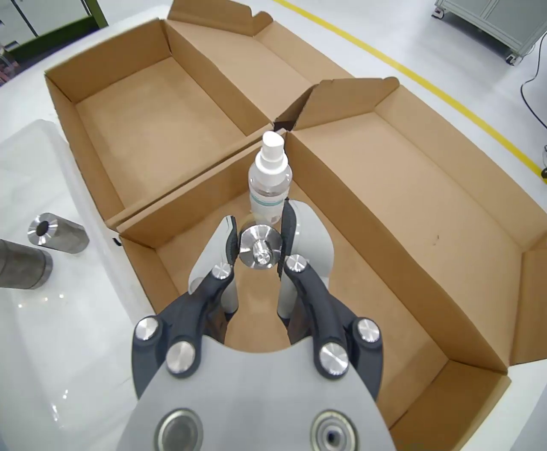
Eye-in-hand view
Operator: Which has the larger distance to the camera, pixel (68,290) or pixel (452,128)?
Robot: pixel (452,128)
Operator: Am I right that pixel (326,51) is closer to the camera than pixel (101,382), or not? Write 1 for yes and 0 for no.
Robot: 0
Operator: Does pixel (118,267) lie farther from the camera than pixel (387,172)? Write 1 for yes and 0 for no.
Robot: 0
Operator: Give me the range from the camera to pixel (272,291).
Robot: about 23.4 centimeters
